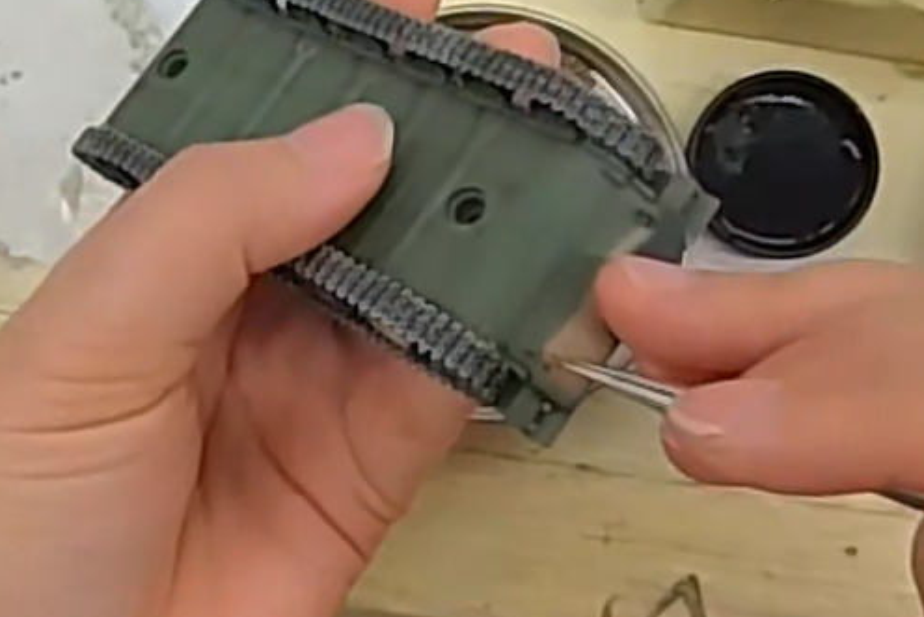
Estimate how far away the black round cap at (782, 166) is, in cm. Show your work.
Edges: (685, 161), (880, 161)
Physical span ≈ 3.8 cm
Apparent span = 880 − 685 = 195 px
Focal length ≈ 1300 px
Depth = focal length × physical span / apparent span = 1300 × 3.8 / 195 = 25.3 cm
